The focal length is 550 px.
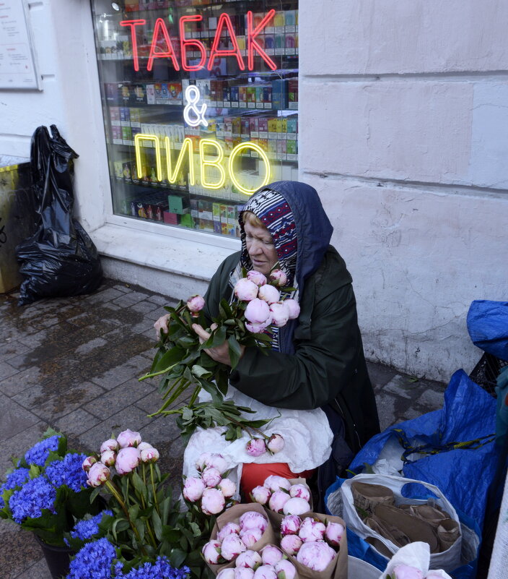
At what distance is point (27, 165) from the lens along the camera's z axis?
200 inches

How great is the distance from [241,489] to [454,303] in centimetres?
185

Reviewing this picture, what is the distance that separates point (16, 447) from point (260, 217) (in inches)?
78.6

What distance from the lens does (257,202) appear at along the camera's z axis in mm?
2211

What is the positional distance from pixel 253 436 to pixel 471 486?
33.0 inches

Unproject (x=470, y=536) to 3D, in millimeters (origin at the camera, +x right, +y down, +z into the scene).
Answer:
(735, 837, 1862)

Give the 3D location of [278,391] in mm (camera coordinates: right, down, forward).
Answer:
(90, 379, 2047)

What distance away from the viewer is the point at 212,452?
2.04m

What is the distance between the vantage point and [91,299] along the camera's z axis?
16.4ft

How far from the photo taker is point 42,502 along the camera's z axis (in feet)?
5.80

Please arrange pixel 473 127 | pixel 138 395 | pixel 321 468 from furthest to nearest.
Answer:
pixel 138 395 > pixel 473 127 > pixel 321 468

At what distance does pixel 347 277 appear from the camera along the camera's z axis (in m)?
2.29

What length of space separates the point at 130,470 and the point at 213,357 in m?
0.50

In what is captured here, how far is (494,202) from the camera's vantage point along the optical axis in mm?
3002

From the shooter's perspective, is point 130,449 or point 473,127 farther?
point 473,127

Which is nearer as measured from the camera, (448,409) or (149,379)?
(448,409)

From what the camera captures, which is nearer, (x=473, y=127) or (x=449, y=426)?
(x=449, y=426)

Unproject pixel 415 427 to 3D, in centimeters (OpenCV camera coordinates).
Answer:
(71, 61, 242)

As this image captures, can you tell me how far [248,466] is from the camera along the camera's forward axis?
203 cm

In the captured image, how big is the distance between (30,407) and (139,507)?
80.1 inches

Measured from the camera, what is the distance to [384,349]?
3.68 meters

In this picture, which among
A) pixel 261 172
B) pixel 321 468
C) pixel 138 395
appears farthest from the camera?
pixel 261 172

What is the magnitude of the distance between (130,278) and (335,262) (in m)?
3.27
